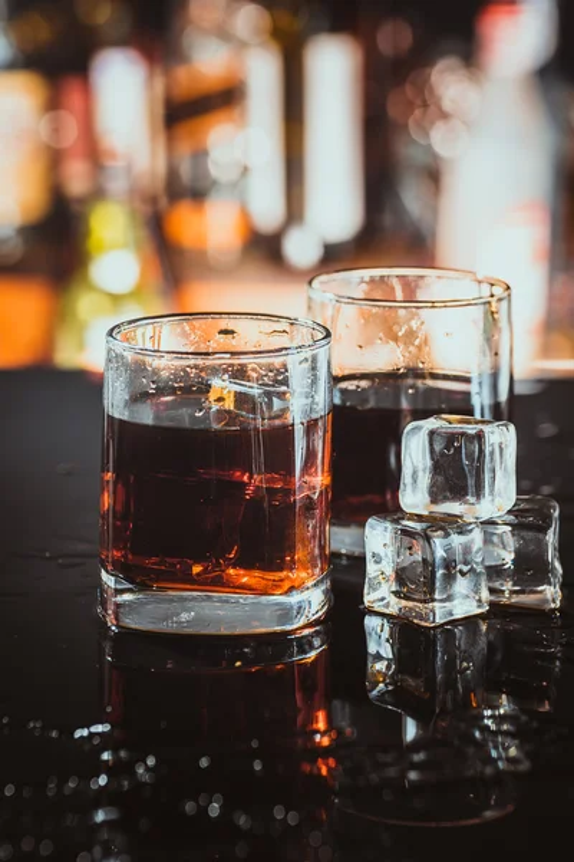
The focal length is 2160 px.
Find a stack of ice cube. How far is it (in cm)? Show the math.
Pixel: (461, 527)
Edge pixels: (447, 621), (477, 420)
Size in pixels = √((477 - 447)² + (621 - 420)²) = 203 px
Real size ≈ 6.6 cm
Distance from the camera = focal length × real size / size in pixels = 2160 × 6.6 / 203 = 70.2 cm
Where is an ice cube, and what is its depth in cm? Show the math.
Pixel: (424, 568)
Edge pixels: (365, 550), (487, 586)
Size in pixels = √((487 - 365)² + (586 - 550)²) = 127 px
Real size ≈ 4.1 cm
Distance from the camera = focal length × real size / size in pixels = 2160 × 4.1 / 127 = 69.7 cm
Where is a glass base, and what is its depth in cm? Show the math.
Pixel: (208, 609)
Edge pixels: (99, 606), (326, 609)
Size in pixels = √((326 - 99)² + (609 - 606)²) = 227 px
Real size ≈ 7.1 cm
Distance from the camera = focal length × real size / size in pixels = 2160 × 7.1 / 227 = 67.6 cm
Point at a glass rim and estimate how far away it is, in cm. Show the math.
Pixel: (218, 355)
Edge pixels: (106, 335), (330, 335)
Size in pixels = 330 - 106 = 224 px
Real size ≈ 7.2 cm
Distance from the camera = focal length × real size / size in pixels = 2160 × 7.2 / 224 = 69.4 cm
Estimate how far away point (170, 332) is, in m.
0.713
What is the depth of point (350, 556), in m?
0.771
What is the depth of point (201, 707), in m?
0.629
